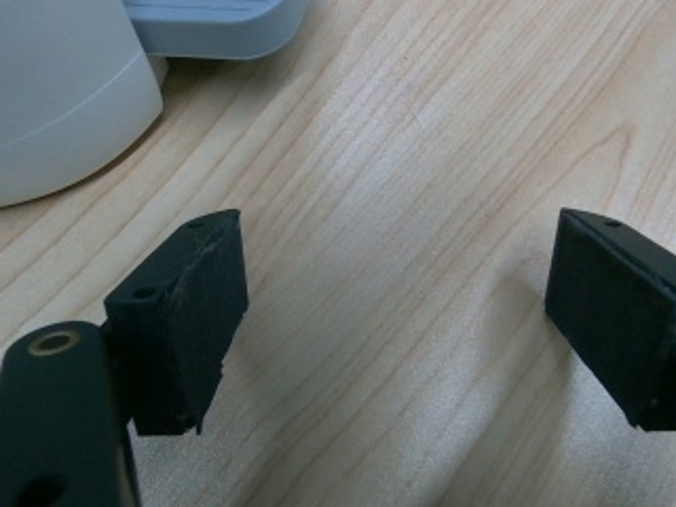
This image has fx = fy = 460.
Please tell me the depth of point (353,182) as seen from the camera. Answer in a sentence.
The z-distance from the camera to point (353,182) is 0.120 metres.
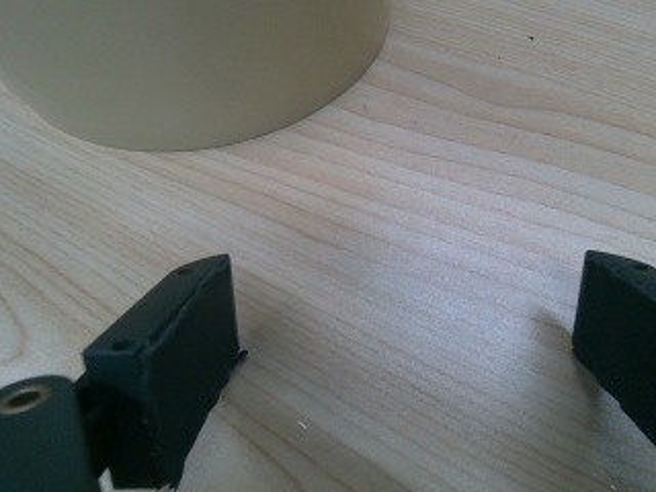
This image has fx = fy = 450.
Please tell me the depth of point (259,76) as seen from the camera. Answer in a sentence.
The z-distance from the camera to point (259,76) is 0.118 metres.
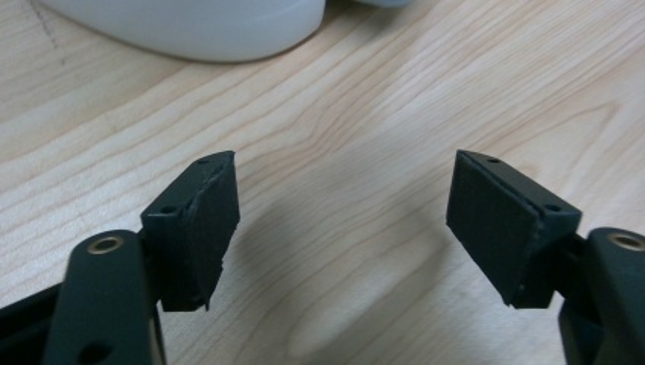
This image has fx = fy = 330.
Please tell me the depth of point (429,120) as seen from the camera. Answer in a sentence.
The z-distance from the camera to point (429,120) is 0.129 metres.
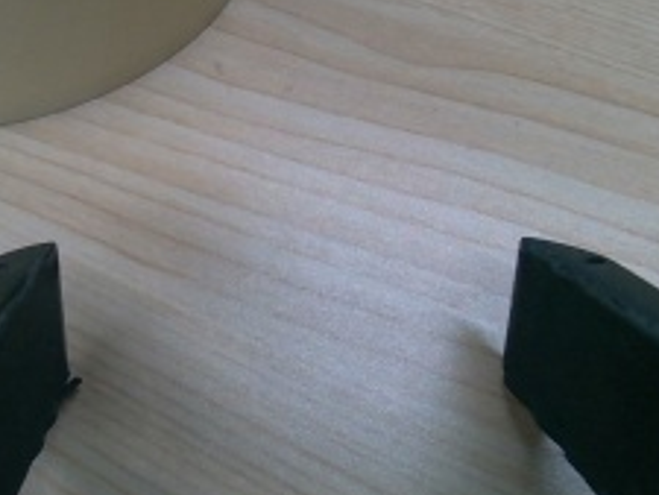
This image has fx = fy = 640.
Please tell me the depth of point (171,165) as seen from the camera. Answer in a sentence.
The z-distance from the camera to point (171,165) is 0.121 metres.
